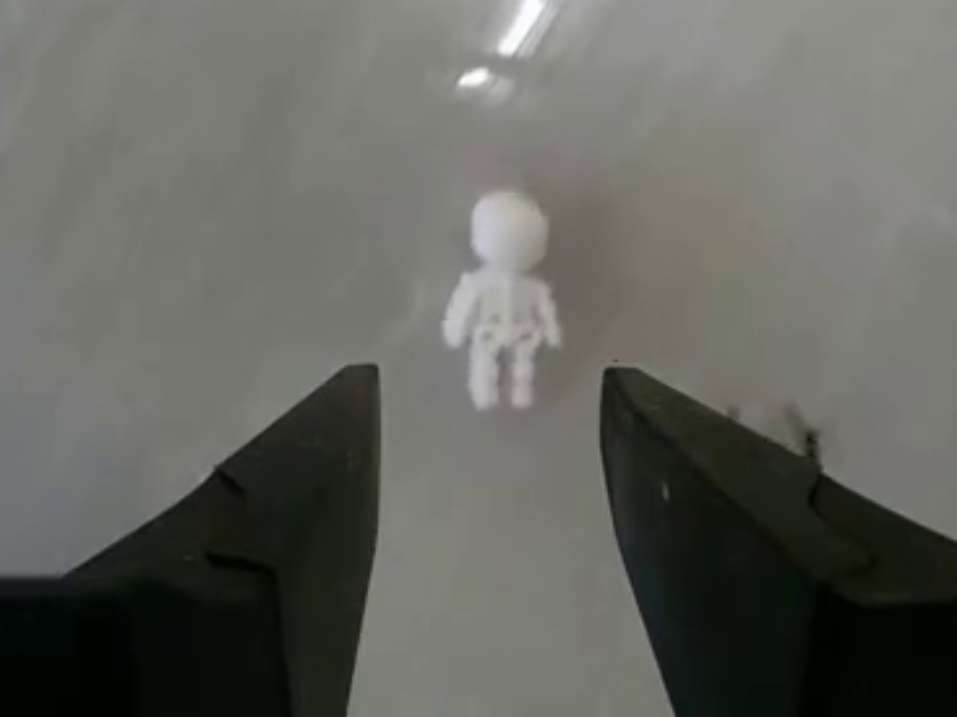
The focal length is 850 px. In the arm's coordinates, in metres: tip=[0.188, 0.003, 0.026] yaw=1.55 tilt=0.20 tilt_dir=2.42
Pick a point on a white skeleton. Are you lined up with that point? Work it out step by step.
White skeleton: pixel (499, 316)
Where the gripper would land: (450, 329)
Gap right in the image ≈ 0.008 m
Gap up in the image ≈ 0.002 m
Image right, in the arm's axes = (cos(yaw), sin(yaw)) = (cos(1.55), sin(1.55)) = (0.021, 1.000)
Image up, in the arm's axes = (-sin(yaw), cos(yaw)) = (-1.000, 0.021)
Move = gap right * image right + gap up * image up = 0.008 * (0.021, 1.000) + 0.002 * (-1.000, 0.021) = (-0.002, 0.008) m
Target = tip + move = (0.188, 0.003) + (-0.002, 0.008) = (0.186, 0.011) m
Distance to move = sqrt((-0.002)^2 + 0.008^2) = 0.008 m
Lined up (within 0.02 m)? 0.008 < 0.02, so yes
